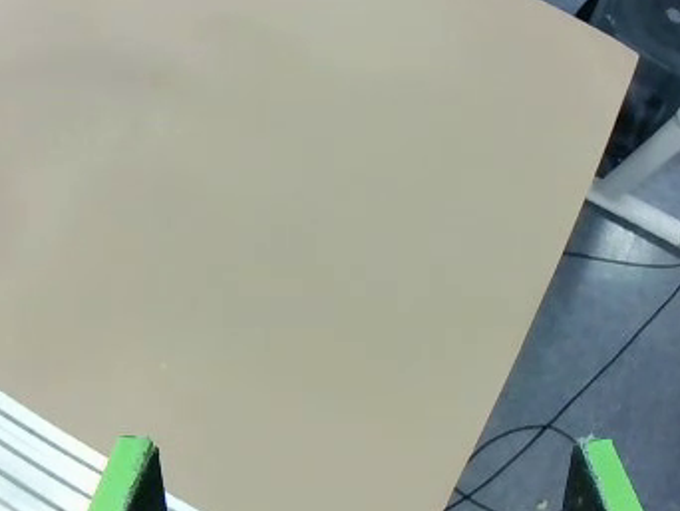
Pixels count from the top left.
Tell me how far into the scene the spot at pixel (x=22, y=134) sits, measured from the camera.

65.8cm.

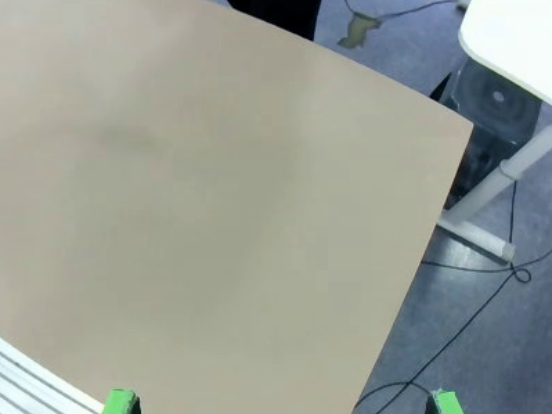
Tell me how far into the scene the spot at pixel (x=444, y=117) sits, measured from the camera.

73.2cm.

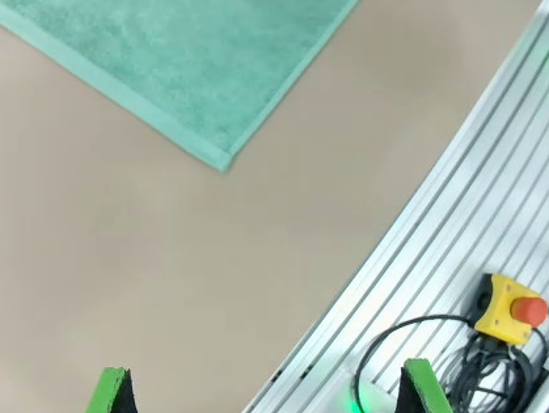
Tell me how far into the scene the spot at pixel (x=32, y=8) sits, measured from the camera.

40.4cm.

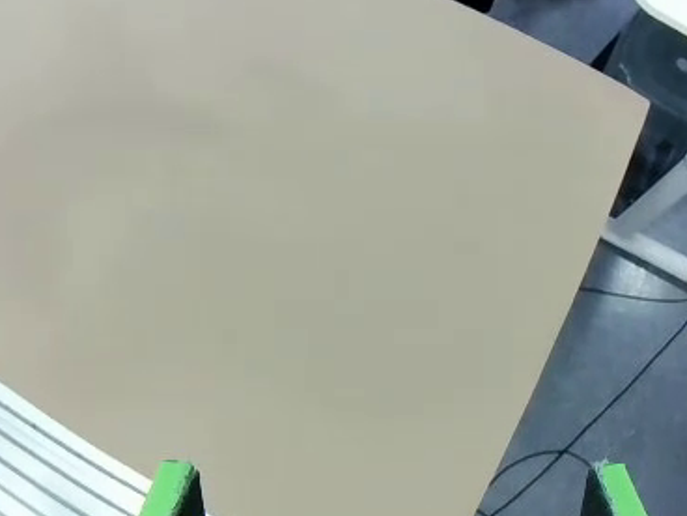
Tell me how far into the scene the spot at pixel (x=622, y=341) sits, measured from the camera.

152.4cm.

